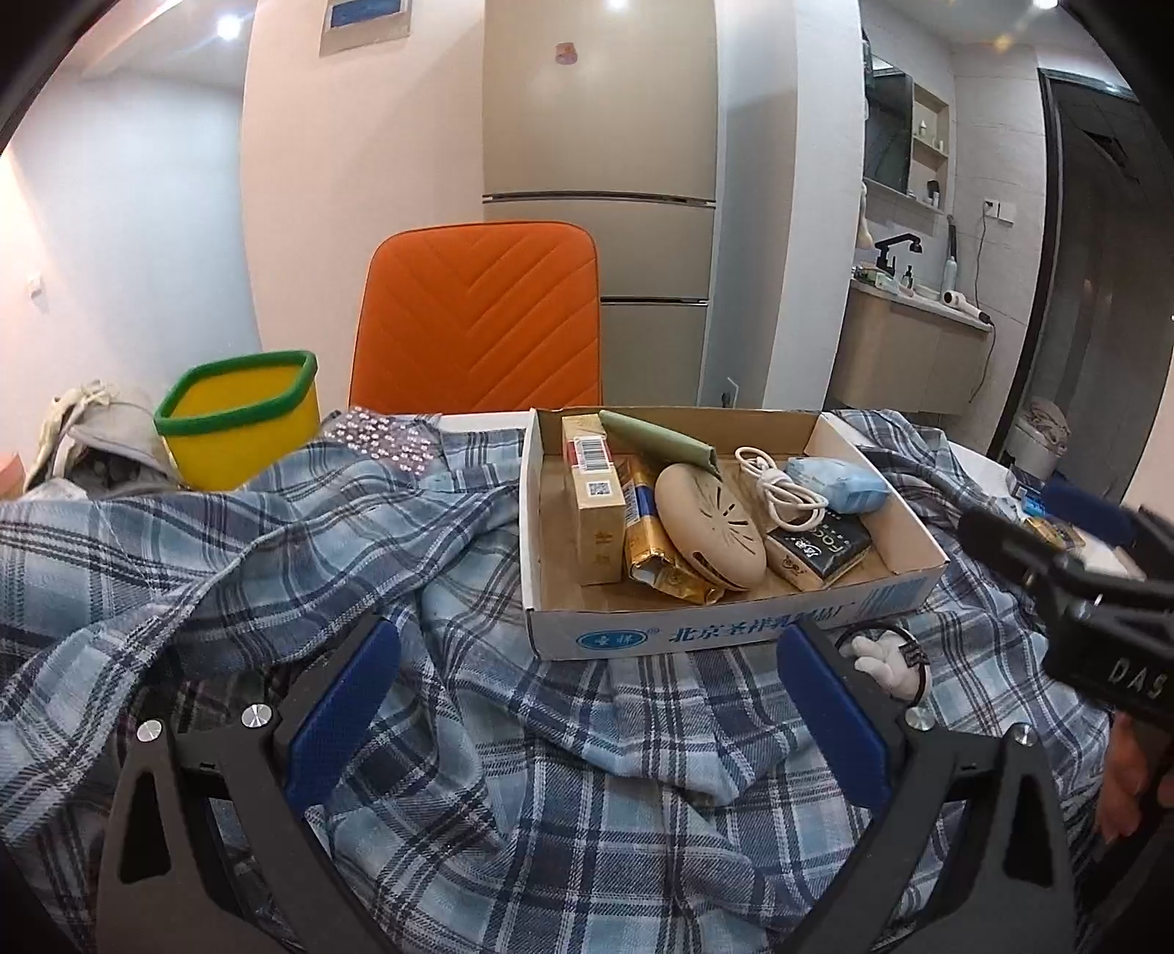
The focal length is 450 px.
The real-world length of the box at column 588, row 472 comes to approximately 9.9 centimetres.
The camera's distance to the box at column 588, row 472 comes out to 22.7 centimetres.
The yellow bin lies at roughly 23.4 centimetres from the camera.
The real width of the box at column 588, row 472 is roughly 2.6 centimetres.
